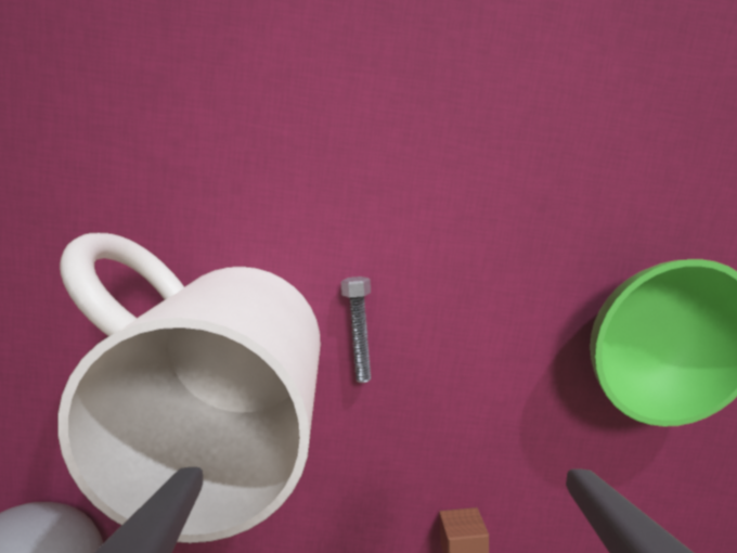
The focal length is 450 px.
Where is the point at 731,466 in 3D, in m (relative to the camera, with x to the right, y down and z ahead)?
(0.210, 0.111, 0.266)

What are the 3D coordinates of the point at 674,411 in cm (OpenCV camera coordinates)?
(15.4, 6.8, 23.1)

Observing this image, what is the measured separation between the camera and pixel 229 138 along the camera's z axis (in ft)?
0.700

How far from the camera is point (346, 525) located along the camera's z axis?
258 millimetres

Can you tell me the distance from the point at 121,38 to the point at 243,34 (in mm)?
54

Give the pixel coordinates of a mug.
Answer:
(190, 389)

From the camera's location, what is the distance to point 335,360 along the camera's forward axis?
23.8 cm

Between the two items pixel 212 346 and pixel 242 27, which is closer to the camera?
pixel 242 27

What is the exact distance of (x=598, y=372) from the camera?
21.8 cm

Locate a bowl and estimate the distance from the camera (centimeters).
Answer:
(674, 342), 24.4 centimeters

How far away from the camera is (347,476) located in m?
0.252

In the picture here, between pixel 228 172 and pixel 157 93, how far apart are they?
1.83 inches

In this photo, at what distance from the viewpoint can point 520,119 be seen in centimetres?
22.1

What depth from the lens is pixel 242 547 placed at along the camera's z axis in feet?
0.842

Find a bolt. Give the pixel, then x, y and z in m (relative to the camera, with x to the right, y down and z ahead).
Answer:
[359,323], at (-0.005, 0.023, 0.225)

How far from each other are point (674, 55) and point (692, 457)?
0.713 ft

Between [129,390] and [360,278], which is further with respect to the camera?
[360,278]

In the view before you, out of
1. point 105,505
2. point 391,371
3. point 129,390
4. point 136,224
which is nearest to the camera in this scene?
point 105,505

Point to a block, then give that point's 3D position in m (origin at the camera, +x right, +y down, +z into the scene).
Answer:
(464, 540), at (0.051, 0.140, 0.239)

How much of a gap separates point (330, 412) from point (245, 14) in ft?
0.651

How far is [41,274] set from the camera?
22.0cm
